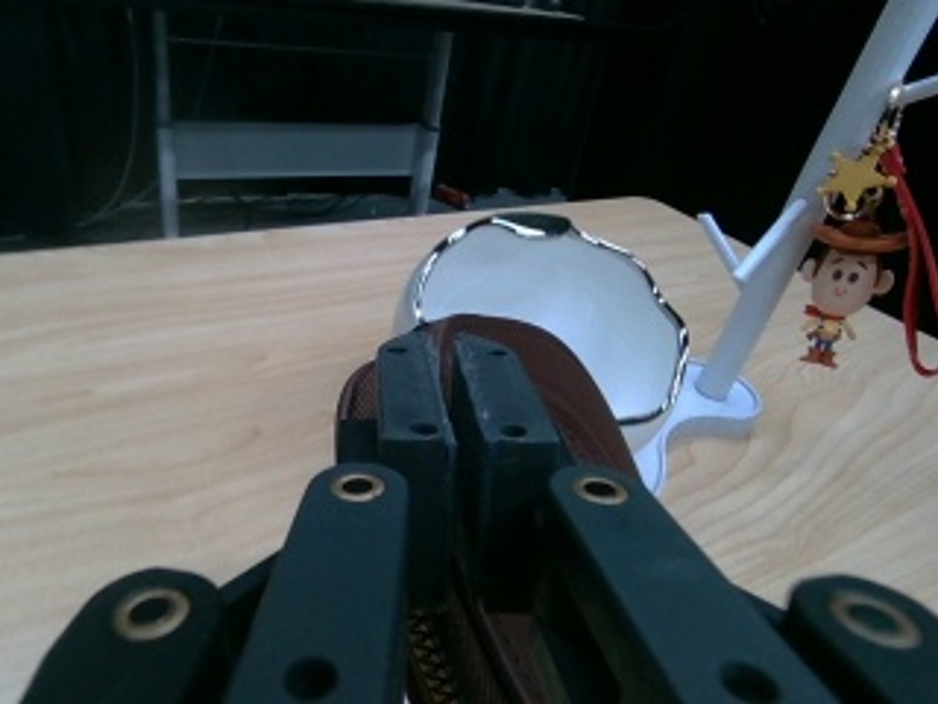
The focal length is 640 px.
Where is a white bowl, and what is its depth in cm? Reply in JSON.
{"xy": [555, 288], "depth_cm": 33.4}
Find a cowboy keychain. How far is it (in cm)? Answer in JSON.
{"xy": [839, 277], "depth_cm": 30.8}
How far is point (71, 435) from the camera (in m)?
0.315
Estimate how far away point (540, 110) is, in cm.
231.0
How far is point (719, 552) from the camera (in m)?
0.304
